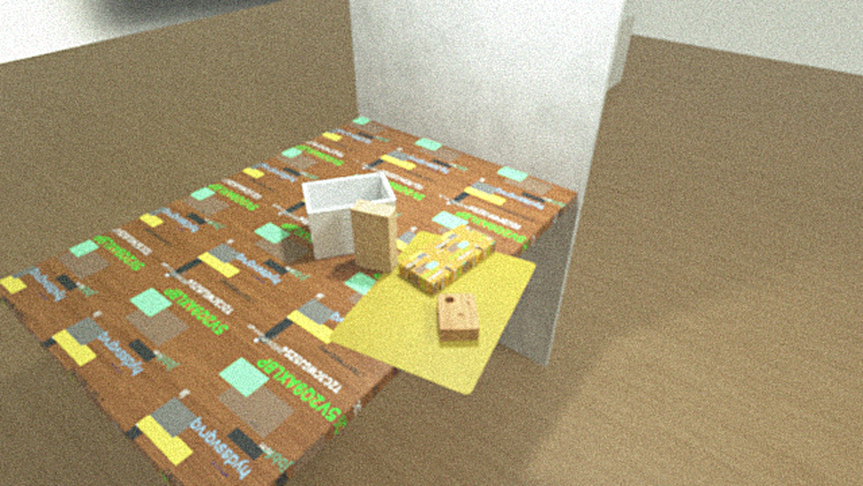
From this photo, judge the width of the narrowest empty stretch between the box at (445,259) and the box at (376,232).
0.5 in
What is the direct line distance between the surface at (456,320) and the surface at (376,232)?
9.0 in
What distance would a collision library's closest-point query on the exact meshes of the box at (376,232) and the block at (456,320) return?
4.9 in
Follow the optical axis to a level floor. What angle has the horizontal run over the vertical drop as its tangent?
53 degrees
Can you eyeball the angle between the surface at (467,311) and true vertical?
88 degrees
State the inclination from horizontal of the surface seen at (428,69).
90 degrees
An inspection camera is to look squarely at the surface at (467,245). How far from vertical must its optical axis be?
0 degrees
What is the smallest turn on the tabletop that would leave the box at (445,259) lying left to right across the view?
47 degrees
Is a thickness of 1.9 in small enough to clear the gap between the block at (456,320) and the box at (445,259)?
No
